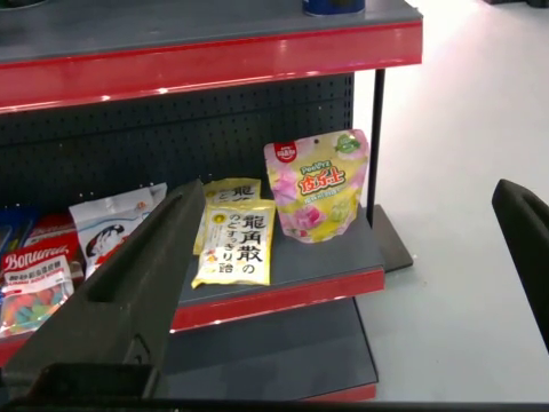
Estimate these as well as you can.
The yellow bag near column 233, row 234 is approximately 4.6 inches in width.
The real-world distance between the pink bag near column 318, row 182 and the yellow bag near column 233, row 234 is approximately 7.5 inches.
